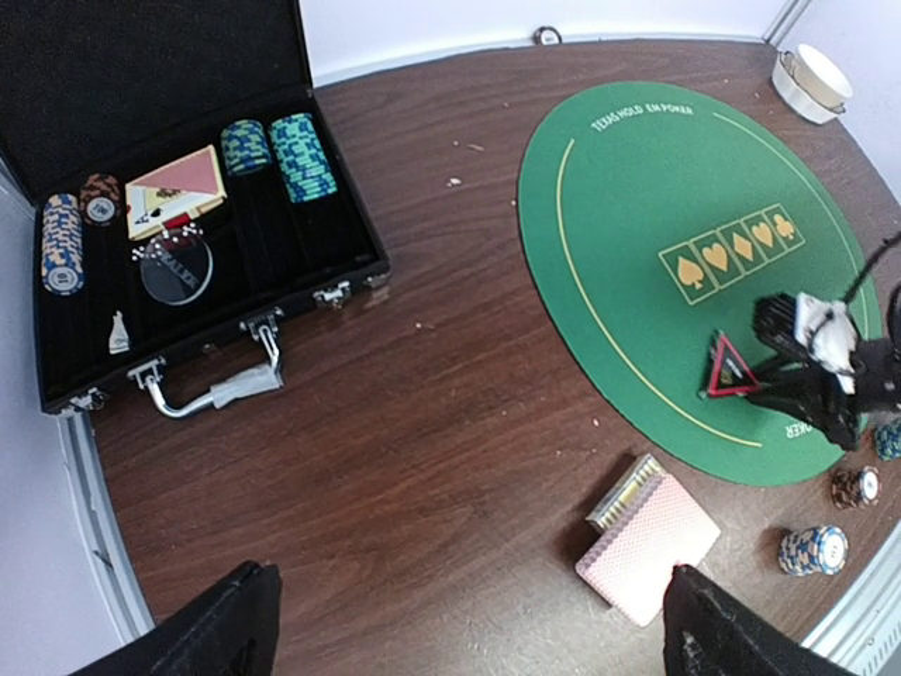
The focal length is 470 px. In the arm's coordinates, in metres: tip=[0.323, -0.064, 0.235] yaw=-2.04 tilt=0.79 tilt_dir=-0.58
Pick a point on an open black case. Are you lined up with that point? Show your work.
Open black case: at (86, 380)
Going straight down, the gripper lands at: (429, 547)
Offset right in the picture ≈ -0.258 m
Offset up in the picture ≈ 0.091 m
Picture right, in the arm's axes = (cos(yaw), sin(yaw)) = (cos(-2.04), sin(-2.04)) = (-0.452, -0.892)
Picture up, in the arm's axes = (-sin(yaw), cos(yaw)) = (0.892, -0.452)
Move = offset right × picture right + offset up × picture up = -0.258 × (-0.452, -0.892) + 0.091 × (0.892, -0.452) = (0.198, 0.189) m
Target = tip + move = (0.323, -0.064) + (0.198, 0.189) = (0.521, 0.125) m
Distance to move = √(0.198² + 0.189²) = 0.274 m
Lined up (within 0.02 m)? 0.274 ≥ 0.02, so no
